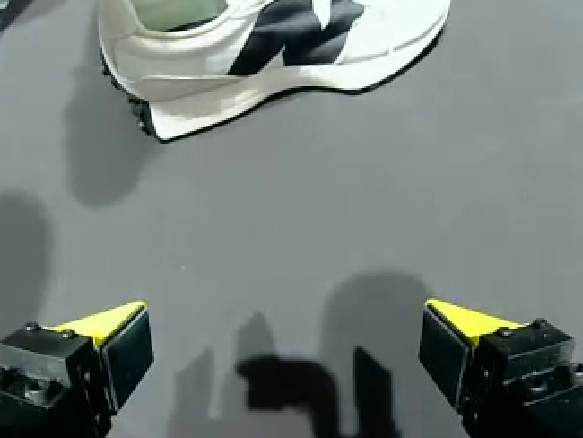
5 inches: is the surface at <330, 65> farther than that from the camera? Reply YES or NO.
YES

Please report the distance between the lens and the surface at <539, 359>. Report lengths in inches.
2.8 inches

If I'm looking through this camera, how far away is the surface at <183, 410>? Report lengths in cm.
21.1 centimeters

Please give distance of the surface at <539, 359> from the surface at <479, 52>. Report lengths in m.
0.309 meters

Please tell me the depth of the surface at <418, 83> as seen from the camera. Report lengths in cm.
28.3 centimeters

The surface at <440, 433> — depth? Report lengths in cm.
19.4 centimeters

